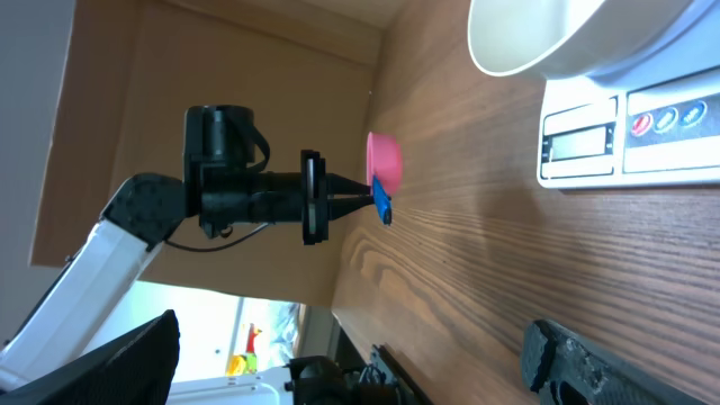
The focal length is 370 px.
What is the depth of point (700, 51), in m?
0.205
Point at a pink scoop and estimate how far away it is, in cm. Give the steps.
Location: (384, 167)
Edges: (367, 163), (402, 163)
Size in pixels = 402 - 367 = 35 px
Actual size ~ 3.8 cm
Distance = focal length * actual size / size in pixels = 370 * 3.8 / 35 = 40.2 cm
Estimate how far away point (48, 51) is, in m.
1.264
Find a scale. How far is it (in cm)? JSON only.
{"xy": [631, 119], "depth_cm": 23.9}
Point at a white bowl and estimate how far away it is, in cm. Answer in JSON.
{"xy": [541, 38], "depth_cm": 29.7}
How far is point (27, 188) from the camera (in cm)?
127.4
